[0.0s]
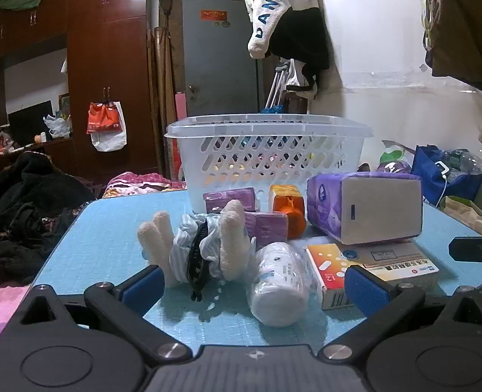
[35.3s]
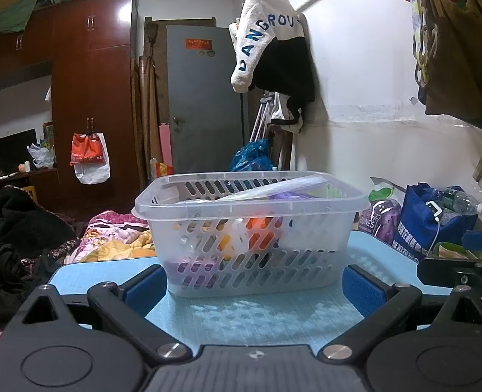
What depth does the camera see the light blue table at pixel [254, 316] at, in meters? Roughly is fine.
0.30 meters

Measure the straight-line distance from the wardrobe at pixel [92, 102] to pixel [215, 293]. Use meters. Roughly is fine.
2.31 meters

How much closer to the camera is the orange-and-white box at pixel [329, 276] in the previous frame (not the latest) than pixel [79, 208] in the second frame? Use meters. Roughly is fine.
2.01 meters

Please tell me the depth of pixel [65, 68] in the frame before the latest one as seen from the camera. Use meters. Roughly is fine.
2.02 meters

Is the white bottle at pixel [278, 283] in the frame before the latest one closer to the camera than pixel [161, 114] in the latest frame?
yes

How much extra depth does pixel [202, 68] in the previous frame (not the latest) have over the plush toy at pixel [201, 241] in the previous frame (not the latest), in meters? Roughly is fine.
2.30 meters

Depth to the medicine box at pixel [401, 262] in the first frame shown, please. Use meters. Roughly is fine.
0.23 meters

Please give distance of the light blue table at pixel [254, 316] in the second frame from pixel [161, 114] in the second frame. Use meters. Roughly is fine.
2.62 meters

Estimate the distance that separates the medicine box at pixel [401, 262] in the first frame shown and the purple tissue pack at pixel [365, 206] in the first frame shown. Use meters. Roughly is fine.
0.06 meters

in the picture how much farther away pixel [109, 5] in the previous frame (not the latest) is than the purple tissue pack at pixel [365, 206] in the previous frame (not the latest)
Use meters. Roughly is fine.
1.61 meters

